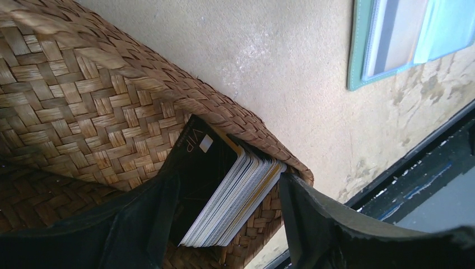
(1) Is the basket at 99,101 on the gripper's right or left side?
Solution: left
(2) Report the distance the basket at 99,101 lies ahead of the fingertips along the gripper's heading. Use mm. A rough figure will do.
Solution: 39 mm
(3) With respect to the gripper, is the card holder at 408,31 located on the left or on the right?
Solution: right
